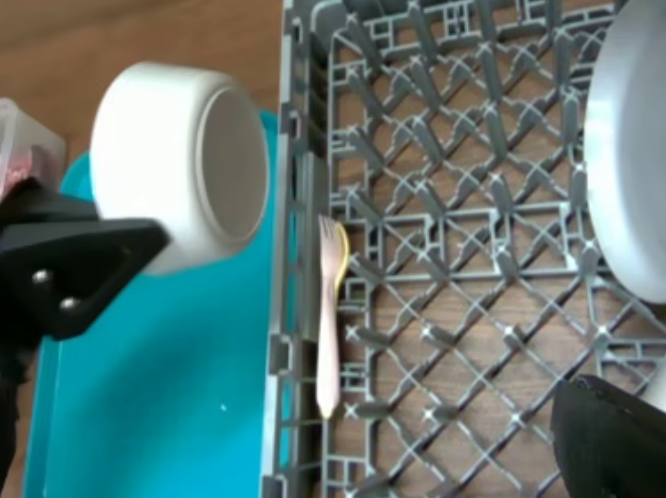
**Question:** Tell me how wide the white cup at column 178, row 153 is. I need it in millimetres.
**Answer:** 91 millimetres

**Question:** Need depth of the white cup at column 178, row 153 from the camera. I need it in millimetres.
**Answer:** 270 millimetres

